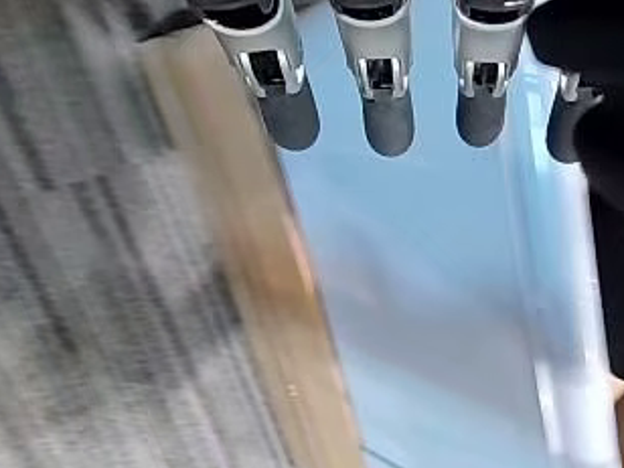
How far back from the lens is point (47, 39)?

About 0.571 metres

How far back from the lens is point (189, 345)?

About 0.659 metres

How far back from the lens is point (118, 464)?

About 0.635 metres

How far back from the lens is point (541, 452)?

About 0.271 metres

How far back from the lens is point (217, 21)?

About 0.129 metres

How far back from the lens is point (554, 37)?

About 0.065 metres

